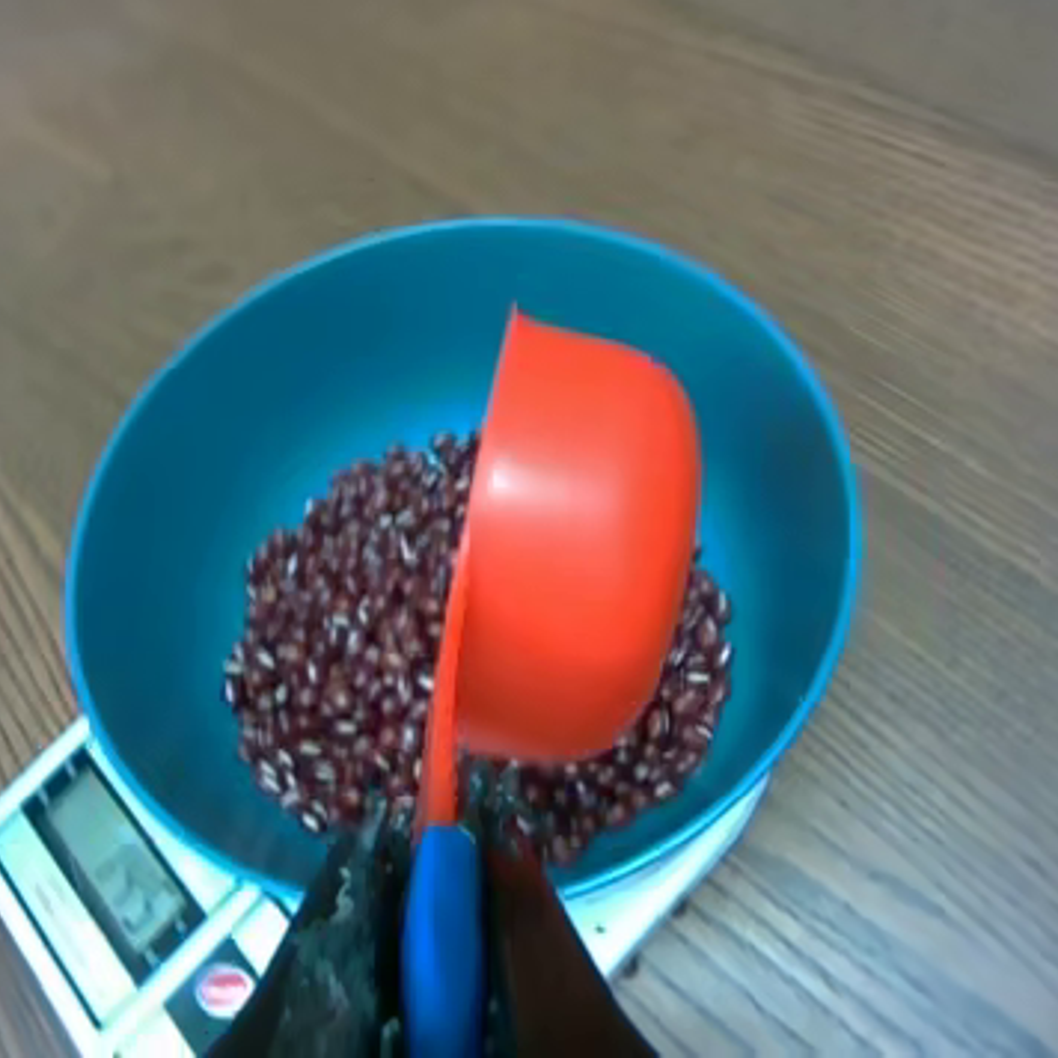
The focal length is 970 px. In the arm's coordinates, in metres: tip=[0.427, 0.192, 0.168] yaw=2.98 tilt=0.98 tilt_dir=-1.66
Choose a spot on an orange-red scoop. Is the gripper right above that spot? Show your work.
Orange-red scoop: at (566, 554)
Going straight down, the gripper lands at: (546, 1017)
Gap right in the picture ≈ 0.011 m
Gap up in the picture ≈ 0.035 m
Picture right, in the arm's axes = (cos(yaw), sin(yaw)) = (cos(2.98), sin(2.98)) = (-0.987, 0.161)
Picture up, in the arm's axes = (-sin(yaw), cos(yaw)) = (-0.161, -0.987)
Move = gap right × picture right + gap up × picture up = 0.011 × (-0.987, 0.161) + 0.035 × (-0.161, -0.987) = (-0.016, -0.033) m
New position = tip + move = (0.427, 0.192) + (-0.016, -0.033) = (0.411, 0.159) m
Length of the move = √((-0.016)² + (-0.033)²) = 0.037 m
Lined up (within 0.02 m)? 0.037 ≥ 0.02, so no
